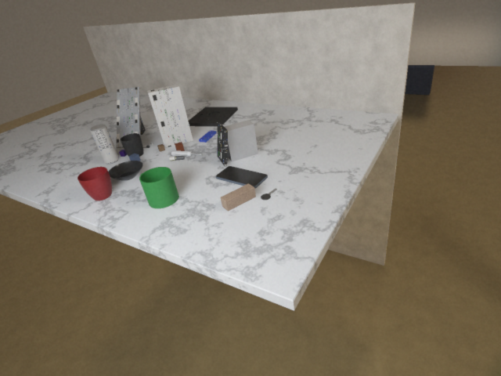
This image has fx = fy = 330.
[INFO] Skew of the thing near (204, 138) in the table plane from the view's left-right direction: 66°
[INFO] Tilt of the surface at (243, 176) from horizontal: 0°
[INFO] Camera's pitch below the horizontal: 32°
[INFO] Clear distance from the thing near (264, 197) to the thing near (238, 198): 1.4 centimetres
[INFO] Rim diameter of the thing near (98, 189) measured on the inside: 7.9 centimetres
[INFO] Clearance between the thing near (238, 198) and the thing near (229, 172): 2.2 centimetres
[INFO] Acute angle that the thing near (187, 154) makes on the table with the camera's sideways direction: 19°
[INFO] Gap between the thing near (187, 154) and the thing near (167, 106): 7.8 centimetres
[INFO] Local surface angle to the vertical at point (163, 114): 0°
